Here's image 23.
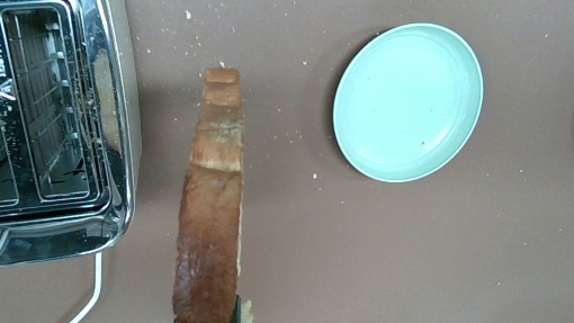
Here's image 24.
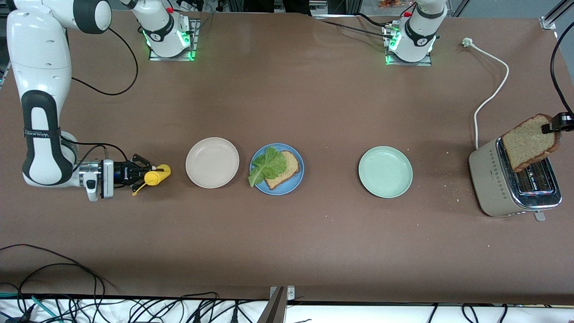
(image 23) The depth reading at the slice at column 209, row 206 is 13.2 cm.
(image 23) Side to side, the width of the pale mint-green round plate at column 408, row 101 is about 20.1 cm.
